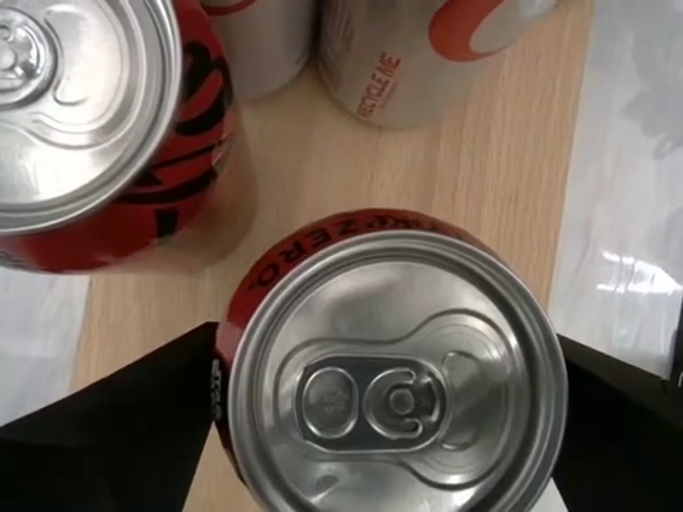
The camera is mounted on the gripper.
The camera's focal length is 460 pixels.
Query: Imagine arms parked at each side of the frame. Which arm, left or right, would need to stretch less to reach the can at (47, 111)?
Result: left
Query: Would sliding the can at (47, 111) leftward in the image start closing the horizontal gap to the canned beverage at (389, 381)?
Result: no
